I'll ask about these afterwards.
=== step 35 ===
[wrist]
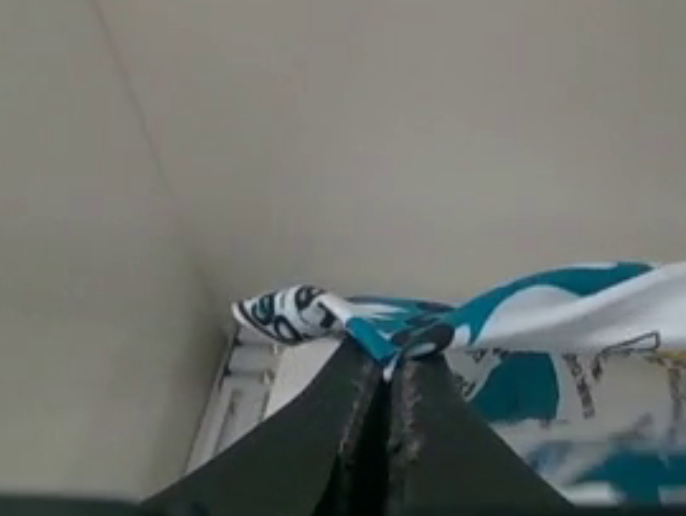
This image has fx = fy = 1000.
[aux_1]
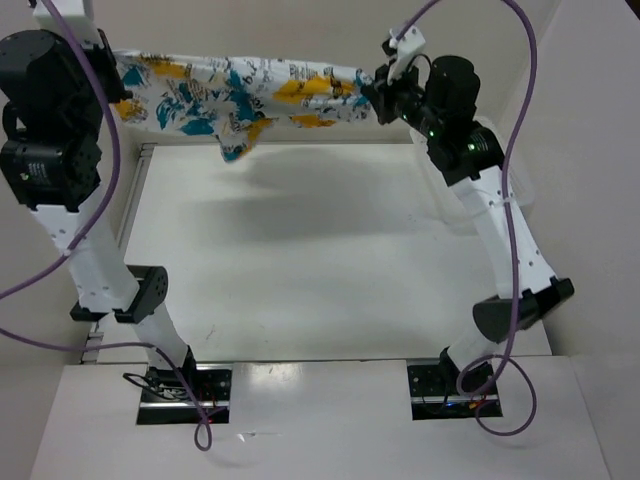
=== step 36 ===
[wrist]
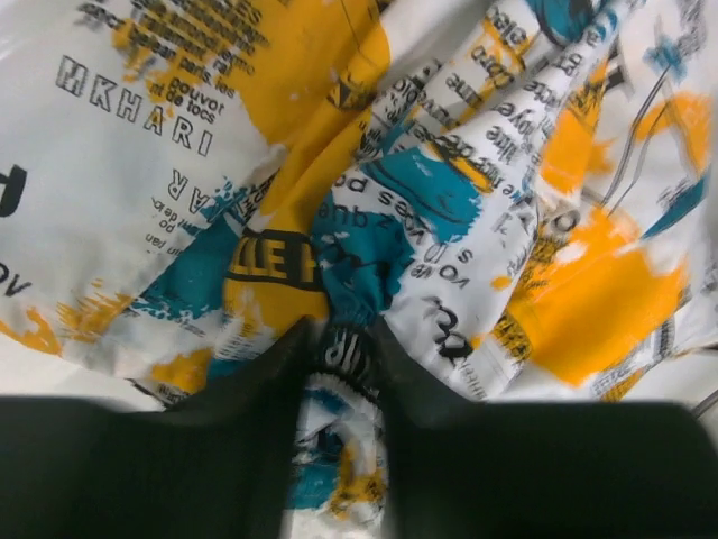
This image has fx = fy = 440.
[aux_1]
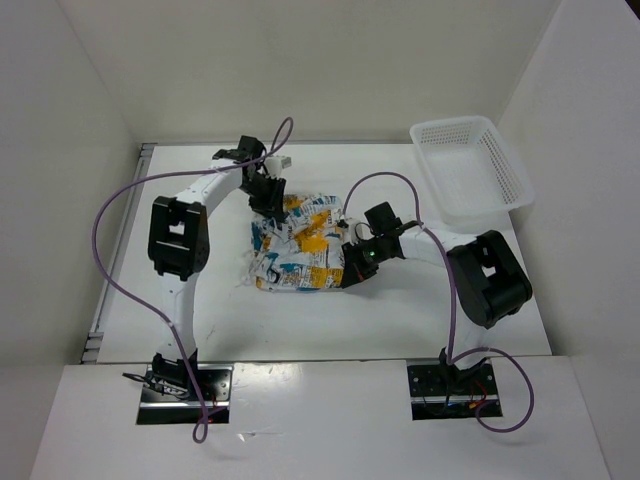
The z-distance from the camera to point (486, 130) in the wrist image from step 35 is 62.4 cm.
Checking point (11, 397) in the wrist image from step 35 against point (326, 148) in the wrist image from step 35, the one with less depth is point (11, 397) in the wrist image from step 35.
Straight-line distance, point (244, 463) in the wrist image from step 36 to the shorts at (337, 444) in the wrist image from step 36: 8.9 cm.
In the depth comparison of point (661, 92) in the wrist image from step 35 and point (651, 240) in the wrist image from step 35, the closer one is point (661, 92) in the wrist image from step 35.
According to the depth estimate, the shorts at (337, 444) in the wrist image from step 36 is 14.8 cm from the camera.
